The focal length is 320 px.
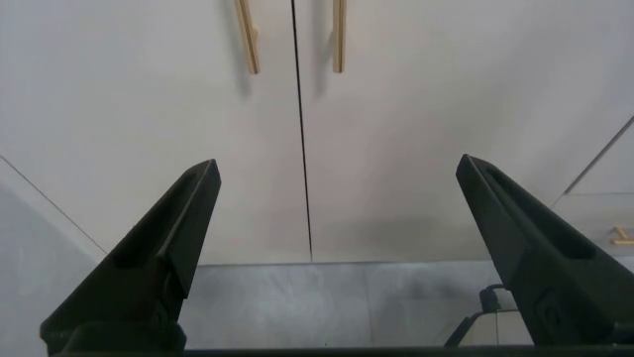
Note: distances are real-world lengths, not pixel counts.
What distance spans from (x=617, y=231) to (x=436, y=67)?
0.571 meters

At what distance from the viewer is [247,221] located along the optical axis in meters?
0.528

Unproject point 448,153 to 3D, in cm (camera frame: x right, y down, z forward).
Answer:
(17.6, -3.7, 42.2)

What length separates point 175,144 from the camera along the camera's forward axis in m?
0.393

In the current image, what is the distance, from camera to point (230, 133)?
0.383 meters

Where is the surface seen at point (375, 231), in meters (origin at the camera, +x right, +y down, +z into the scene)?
(0.108, 0.088, 0.569)

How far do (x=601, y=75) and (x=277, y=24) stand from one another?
347mm

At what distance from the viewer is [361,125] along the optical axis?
0.381m

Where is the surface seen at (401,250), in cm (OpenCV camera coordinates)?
(17.0, 13.4, 62.9)

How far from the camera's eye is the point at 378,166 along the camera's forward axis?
1.436 feet

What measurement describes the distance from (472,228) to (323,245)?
0.271 meters

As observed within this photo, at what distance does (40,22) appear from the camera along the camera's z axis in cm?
27.7

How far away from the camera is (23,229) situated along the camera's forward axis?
1.615 feet

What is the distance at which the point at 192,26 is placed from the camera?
285 mm

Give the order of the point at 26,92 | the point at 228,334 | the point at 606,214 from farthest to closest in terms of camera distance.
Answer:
the point at 228,334 > the point at 606,214 > the point at 26,92

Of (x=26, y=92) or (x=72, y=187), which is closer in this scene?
(x=26, y=92)

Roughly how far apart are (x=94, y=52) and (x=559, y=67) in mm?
463

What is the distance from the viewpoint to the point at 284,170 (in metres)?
0.436

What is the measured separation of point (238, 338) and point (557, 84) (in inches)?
27.63

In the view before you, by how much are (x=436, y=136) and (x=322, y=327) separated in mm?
498

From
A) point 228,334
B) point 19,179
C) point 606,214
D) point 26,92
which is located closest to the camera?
point 26,92

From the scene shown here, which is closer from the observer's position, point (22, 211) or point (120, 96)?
point (120, 96)
